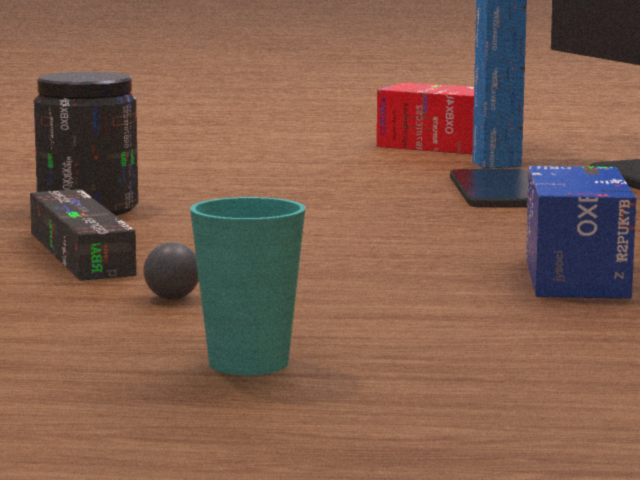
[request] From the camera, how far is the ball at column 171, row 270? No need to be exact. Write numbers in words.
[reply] One hundred twelve centimetres.
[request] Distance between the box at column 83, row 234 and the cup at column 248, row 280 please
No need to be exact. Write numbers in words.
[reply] Twenty-eight centimetres.
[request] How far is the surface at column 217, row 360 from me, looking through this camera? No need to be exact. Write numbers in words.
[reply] Ninety-seven centimetres.
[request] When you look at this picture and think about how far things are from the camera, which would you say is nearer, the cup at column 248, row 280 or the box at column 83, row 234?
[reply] The cup.
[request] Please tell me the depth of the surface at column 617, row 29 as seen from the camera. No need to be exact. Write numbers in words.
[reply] One hundred seventy-two centimetres.
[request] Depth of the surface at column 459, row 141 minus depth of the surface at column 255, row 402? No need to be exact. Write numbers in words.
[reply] Eighty-six centimetres.
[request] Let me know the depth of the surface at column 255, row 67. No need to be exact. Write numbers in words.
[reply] Two hundred sixty-one centimetres.
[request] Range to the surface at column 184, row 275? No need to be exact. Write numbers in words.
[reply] One hundred twelve centimetres.
